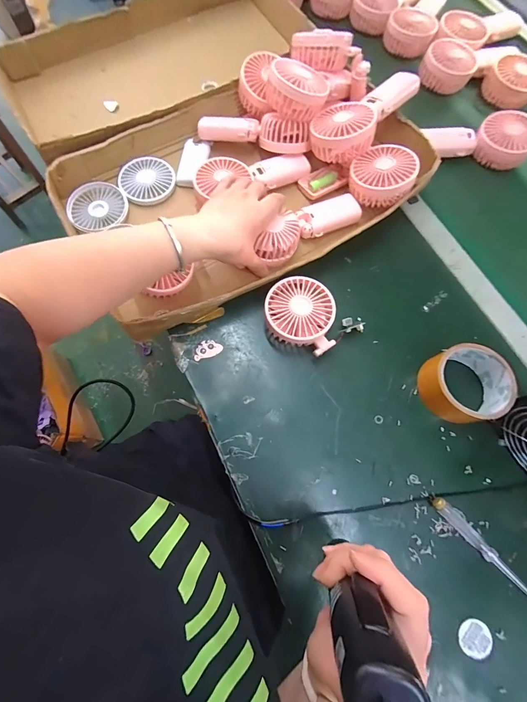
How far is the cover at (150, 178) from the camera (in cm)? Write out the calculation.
Endpoints: (117, 181), (176, 181)
Physical size ~ 9.3 cm
Apparent size = 176 - 117 = 59 px
Focal length ~ 320 px
Depth = focal length * physical size / apparent size = 320 * 9.3 / 59 = 50.4 cm
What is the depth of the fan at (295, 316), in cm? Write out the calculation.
Endpoints: (315, 279), (315, 356)
Physical size ~ 10.2 cm
Apparent size = 356 - 279 = 77 px
Depth = focal length * physical size / apparent size = 320 * 10.2 / 77 = 42.4 cm
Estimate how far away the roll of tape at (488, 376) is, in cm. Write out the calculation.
Endpoints: (416, 384), (517, 384)
Physical size ~ 12.2 cm
Apparent size = 517 - 416 = 101 px
Depth = focal length * physical size / apparent size = 320 * 12.2 / 101 = 38.7 cm
